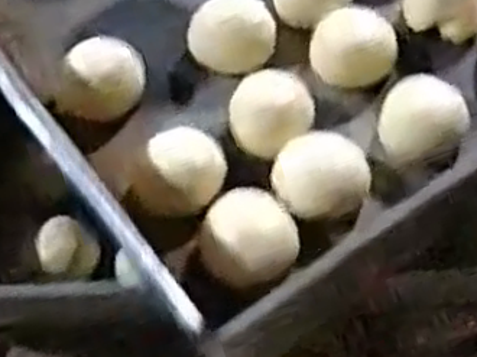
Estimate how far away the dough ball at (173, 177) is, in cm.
50.3
